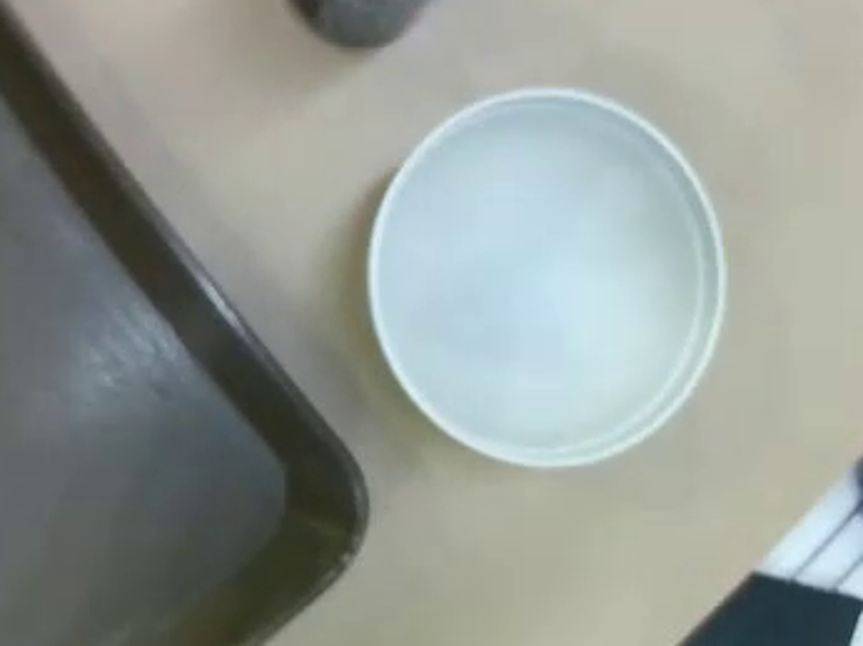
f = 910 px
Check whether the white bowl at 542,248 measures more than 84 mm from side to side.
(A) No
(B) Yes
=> (B)
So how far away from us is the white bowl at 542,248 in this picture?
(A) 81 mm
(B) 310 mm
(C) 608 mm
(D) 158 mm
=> (B)
